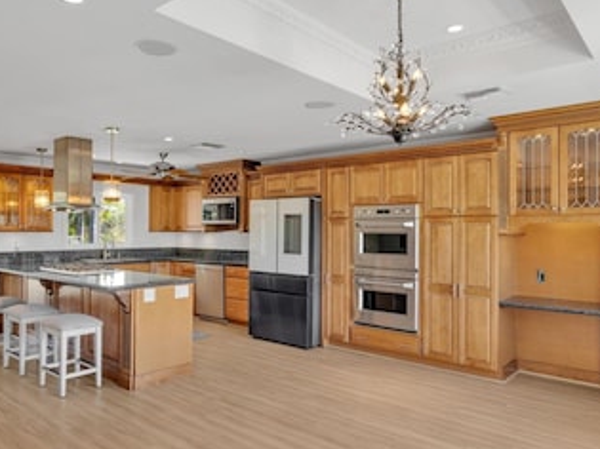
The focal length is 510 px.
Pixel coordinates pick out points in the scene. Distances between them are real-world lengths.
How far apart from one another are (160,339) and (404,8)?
3360mm

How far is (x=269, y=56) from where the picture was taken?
3.06 m

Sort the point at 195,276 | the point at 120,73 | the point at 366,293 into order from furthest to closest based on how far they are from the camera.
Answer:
the point at 195,276 > the point at 366,293 > the point at 120,73

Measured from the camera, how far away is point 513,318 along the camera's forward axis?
5.46 meters

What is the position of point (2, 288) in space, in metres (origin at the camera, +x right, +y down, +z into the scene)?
(-3.96, 0.85, 6.25)

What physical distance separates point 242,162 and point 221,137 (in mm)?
1942

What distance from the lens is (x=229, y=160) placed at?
25.0ft

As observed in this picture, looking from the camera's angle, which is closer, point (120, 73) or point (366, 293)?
point (120, 73)

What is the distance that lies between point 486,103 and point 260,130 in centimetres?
213

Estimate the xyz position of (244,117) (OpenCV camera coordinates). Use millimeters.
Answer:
(-538, -991, 4668)

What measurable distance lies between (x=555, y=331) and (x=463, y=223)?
4.51ft

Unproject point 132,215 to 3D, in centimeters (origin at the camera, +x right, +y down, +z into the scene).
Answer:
(-294, -15, 847)

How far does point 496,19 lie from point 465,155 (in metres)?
2.05

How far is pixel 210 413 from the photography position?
12.5ft

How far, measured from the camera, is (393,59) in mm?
3786

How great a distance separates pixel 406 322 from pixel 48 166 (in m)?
5.31

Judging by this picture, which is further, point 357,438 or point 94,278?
point 94,278

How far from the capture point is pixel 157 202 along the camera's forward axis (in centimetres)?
863

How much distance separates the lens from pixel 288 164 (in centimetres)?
655

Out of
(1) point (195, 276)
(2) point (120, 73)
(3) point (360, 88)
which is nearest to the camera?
(2) point (120, 73)

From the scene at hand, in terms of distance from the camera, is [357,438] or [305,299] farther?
[305,299]

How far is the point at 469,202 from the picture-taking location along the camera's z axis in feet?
17.1

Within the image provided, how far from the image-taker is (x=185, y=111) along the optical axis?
4379 mm
